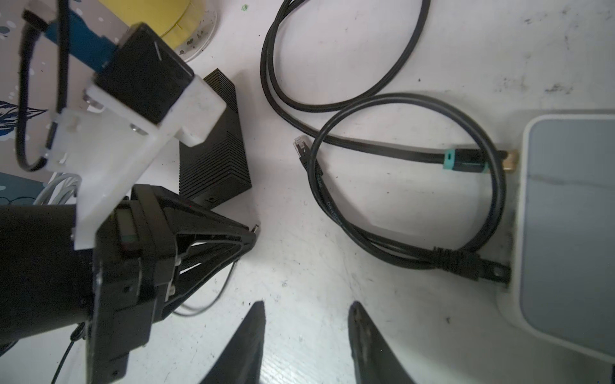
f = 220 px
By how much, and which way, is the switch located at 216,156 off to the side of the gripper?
84mm to the left
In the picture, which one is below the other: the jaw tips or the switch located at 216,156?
the jaw tips
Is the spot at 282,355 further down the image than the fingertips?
yes
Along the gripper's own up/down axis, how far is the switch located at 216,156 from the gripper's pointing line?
21mm up
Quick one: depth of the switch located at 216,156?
206mm
